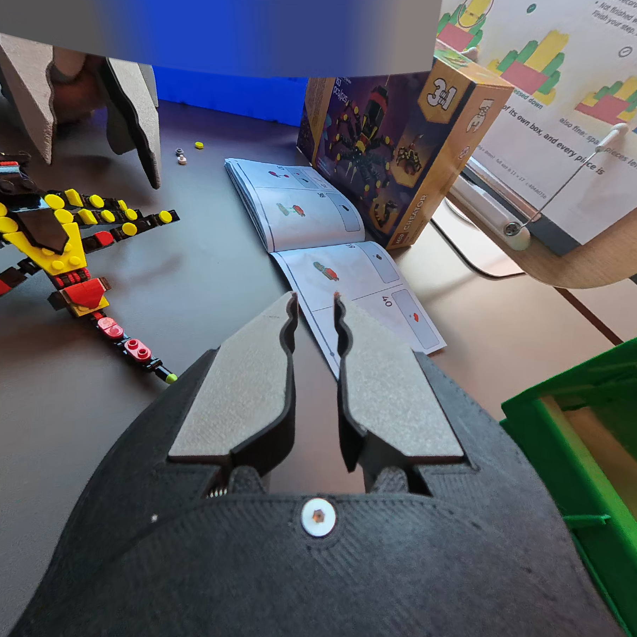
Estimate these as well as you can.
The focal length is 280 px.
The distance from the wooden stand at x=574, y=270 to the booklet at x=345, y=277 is eighteen centimetres.
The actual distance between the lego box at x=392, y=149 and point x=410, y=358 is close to twenty-two centimetres.
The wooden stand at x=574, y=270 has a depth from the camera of twenty-two centimetres.
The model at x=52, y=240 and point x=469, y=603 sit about twenty-one centimetres from each other.
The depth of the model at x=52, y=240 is fifteen centimetres.
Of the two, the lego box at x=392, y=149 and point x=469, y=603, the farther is the lego box at x=392, y=149.
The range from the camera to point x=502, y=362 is twenty-four centimetres.
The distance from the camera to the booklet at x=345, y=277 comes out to twenty-four centimetres.
